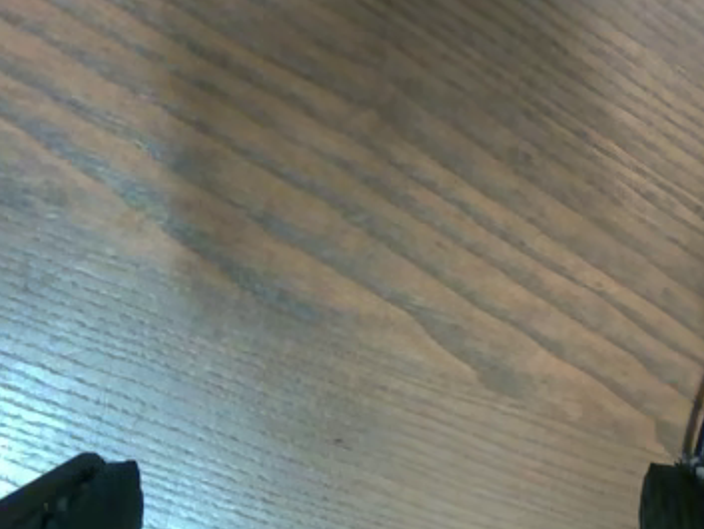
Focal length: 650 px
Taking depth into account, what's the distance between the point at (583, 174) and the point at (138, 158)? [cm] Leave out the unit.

14.9

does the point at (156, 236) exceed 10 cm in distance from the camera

Yes.

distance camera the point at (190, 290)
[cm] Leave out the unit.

20.0

